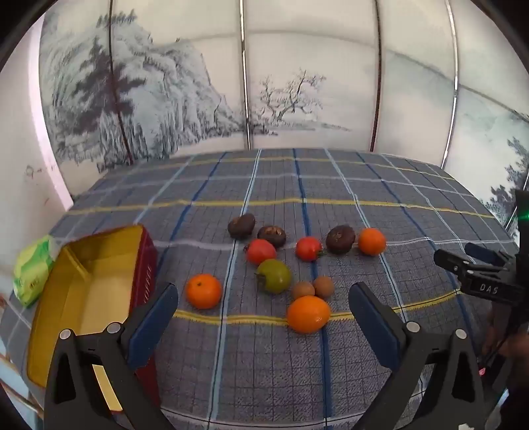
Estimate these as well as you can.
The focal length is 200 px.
Input: Determine if the green fruit located at <274, 277> sits right or left of the large orange located at <372, 240> in the picture.
A) left
B) right
Output: A)
Input: If the gripper fingers can only open to 2.9 in, is the green fruit located at <274, 277> narrow enough to fit between them?
A) No
B) Yes
Output: B)
